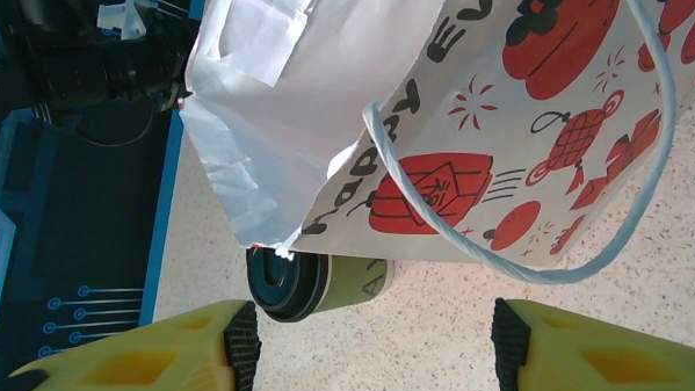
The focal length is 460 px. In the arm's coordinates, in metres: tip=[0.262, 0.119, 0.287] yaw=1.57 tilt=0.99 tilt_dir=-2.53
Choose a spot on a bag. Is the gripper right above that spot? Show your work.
Bag: at (534, 98)
Going straight down, the gripper lands at: (657, 296)
Offset right in the image ≈ 0.001 m
Offset up in the image ≈ 0.082 m
Image right, in the arm's axes = (cos(yaw), sin(yaw)) = (cos(1.57), sin(1.57)) = (0.001, 1.000)
Image up, in the arm's axes = (-sin(yaw), cos(yaw)) = (-1.000, 0.001)
Move = offset right * image right + offset up * image up = 0.001 * (0.001, 1.000) + 0.082 * (-1.000, 0.001) = (-0.082, 0.001) m
New position = tip + move = (0.262, 0.119) + (-0.082, 0.001) = (0.180, 0.120) m
Distance to move = sqrt((-0.082)^2 + 0.001^2) = 0.082 m
Lined up (within 0.02 m)? 0.082 >= 0.02, so no
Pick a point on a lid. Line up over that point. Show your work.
Lid: at (287, 287)
Going straight down, the gripper lands at: (657, 296)
Offset right in the image ≈ -0.229 m
Offset up in the image ≈ 0.009 m
Image right, in the arm's axes = (cos(yaw), sin(yaw)) = (cos(1.57), sin(1.57)) = (0.001, 1.000)
Image up, in the arm's axes = (-sin(yaw), cos(yaw)) = (-1.000, 0.001)
Move = offset right * image right + offset up * image up = -0.229 * (0.001, 1.000) + 0.009 * (-1.000, 0.001) = (-0.009, -0.229) m
New position = tip + move = (0.262, 0.119) + (-0.009, -0.229) = (0.253, -0.110) m
Distance to move = sqrt((-0.009)^2 + (-0.229)^2) = 0.229 m
Lined up before moving (within 0.02 m)? 0.229 >= 0.02, so no
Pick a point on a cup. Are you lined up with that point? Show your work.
Cup: at (312, 283)
Going straight down, the gripper lands at: (657, 296)
Offset right in the image ≈ -0.210 m
Offset up in the image ≈ 0.011 m
Image right, in the arm's axes = (cos(yaw), sin(yaw)) = (cos(1.57), sin(1.57)) = (0.001, 1.000)
Image up, in the arm's axes = (-sin(yaw), cos(yaw)) = (-1.000, 0.001)
Move = offset right * image right + offset up * image up = -0.210 * (0.001, 1.000) + 0.011 * (-1.000, 0.001) = (-0.011, -0.210) m
New position = tip + move = (0.262, 0.119) + (-0.011, -0.210) = (0.251, -0.091) m
Distance to move = sqrt((-0.011)^2 + (-0.210)^2) = 0.210 m
Lined up (within 0.02 m)? 0.210 >= 0.02, so no
